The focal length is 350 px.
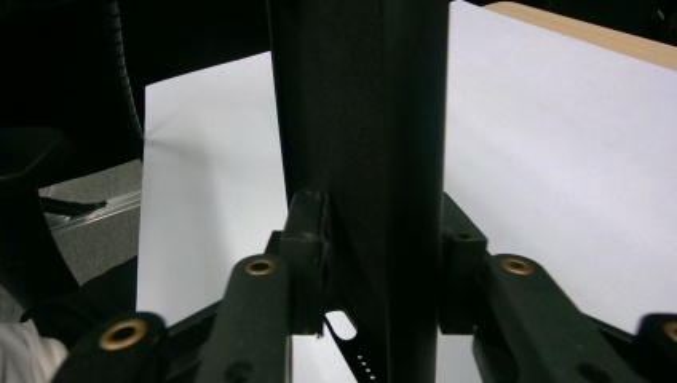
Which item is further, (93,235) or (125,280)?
(93,235)

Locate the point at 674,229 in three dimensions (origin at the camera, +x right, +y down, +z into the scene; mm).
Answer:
(200, 23, 205)

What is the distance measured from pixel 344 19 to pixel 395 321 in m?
0.055

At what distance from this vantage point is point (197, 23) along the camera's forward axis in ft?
3.666

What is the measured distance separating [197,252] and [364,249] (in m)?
0.202

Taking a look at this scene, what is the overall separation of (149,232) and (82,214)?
1.290 m

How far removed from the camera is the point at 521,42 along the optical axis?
417mm

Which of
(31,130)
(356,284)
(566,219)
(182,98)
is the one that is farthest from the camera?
(182,98)

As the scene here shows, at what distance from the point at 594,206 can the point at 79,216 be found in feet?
5.073

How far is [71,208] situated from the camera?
4.175 ft

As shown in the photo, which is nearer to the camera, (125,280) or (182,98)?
(125,280)

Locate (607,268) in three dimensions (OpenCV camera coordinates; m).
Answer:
(0.151, 0.044, 0.193)

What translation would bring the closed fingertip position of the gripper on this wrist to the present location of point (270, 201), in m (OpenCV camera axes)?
(-0.061, 0.002, 0.157)

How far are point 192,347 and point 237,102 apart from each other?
1.207ft

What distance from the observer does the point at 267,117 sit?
1.196 feet

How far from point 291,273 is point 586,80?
1.268 feet

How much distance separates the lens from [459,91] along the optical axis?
351 millimetres

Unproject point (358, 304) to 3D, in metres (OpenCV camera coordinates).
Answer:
(0.005, 0.026, 0.080)

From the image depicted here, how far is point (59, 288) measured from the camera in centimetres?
40.2

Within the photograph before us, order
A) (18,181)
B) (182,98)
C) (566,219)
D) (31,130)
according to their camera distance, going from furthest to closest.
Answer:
(182,98) → (31,130) → (18,181) → (566,219)

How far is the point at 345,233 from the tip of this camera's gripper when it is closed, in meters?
0.032

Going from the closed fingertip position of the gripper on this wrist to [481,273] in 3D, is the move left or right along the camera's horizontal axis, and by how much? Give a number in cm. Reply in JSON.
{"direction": "right", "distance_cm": 2.1}

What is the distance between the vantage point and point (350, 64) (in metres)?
0.062

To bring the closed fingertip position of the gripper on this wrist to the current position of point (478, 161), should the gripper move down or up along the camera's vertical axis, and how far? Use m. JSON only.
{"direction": "up", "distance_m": 0.029}

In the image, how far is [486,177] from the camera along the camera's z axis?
0.257 metres

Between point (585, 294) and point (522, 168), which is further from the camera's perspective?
point (522, 168)

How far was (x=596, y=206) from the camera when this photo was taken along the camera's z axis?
224 millimetres
